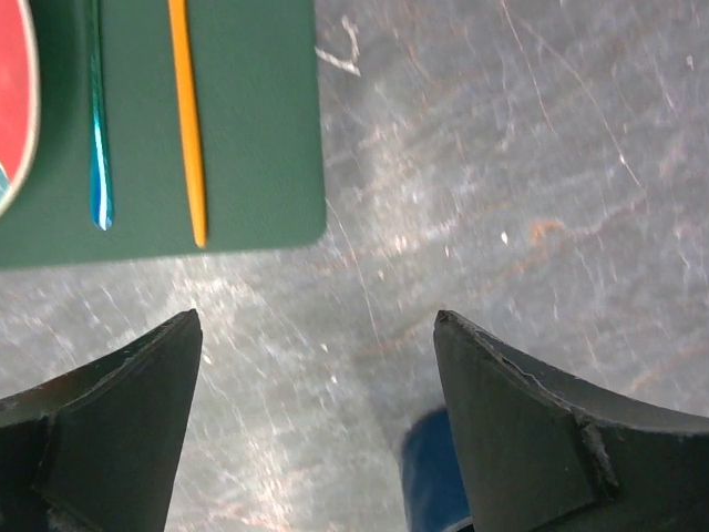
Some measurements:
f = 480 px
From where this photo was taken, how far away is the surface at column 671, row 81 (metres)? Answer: 0.254 m
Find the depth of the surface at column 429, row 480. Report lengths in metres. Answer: 0.277 m
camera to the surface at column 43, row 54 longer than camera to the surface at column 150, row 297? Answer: Nope
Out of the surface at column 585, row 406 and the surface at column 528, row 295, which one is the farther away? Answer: The surface at column 528, row 295
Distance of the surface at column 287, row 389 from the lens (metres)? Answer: 0.303 m
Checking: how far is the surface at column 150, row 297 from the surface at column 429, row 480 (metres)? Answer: 0.193 m
